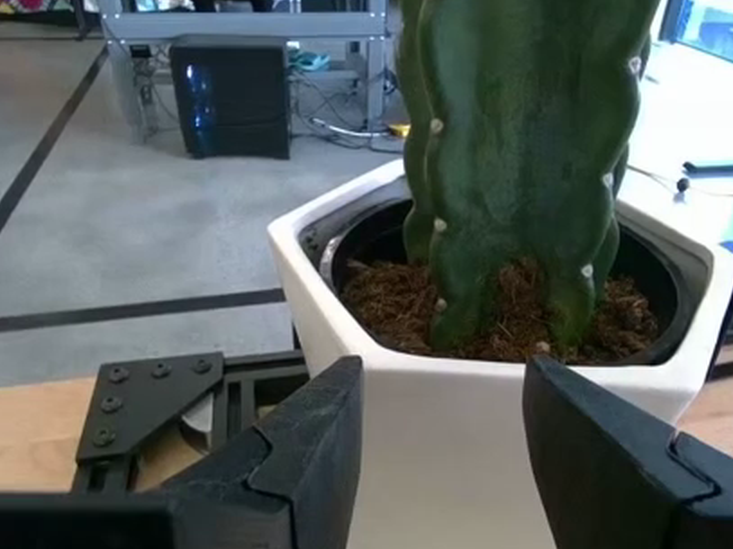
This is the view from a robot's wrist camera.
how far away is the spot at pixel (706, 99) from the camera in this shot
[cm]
322.1 cm
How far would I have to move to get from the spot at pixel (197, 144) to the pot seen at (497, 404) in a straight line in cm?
268.7 cm
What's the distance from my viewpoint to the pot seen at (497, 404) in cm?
13.8 cm
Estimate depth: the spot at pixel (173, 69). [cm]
245.0 cm
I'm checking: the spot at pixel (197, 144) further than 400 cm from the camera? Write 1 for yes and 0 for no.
0
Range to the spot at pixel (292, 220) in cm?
19.1 cm
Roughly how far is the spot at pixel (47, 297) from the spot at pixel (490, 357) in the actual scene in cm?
189.4 cm
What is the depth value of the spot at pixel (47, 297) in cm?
178.1 cm
